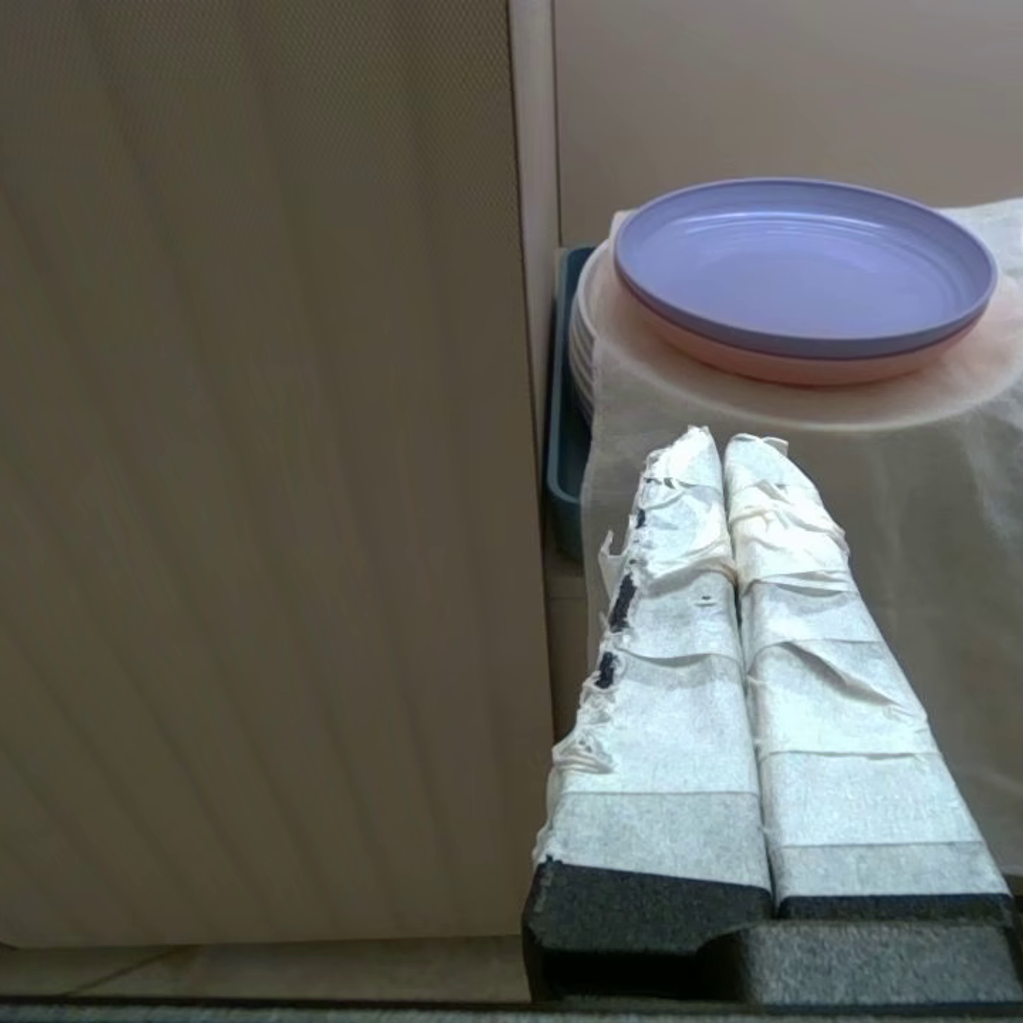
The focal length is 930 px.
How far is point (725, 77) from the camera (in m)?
0.637
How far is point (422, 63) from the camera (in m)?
0.261
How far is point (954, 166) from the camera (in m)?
0.678
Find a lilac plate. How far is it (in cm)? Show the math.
Position in the image: (796, 267)
Edge pixels: (616, 258), (996, 278)
Span in pixels = √((996 - 616)² + (278 - 258)²) = 381 px
Actual span ≈ 19.2 cm
Distance from the camera = focal length · actual span / span in pixels = 930 · 19.2 / 381 = 46.9 cm
